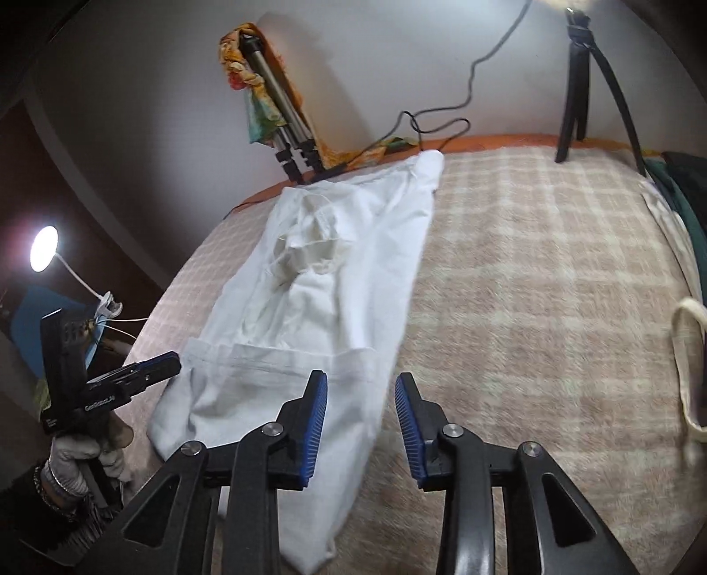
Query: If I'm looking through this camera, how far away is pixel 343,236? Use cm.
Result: 23.3
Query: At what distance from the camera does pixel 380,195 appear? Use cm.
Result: 29.5
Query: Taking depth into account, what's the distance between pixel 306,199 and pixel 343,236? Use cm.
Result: 11.7
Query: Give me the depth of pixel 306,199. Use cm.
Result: 31.2
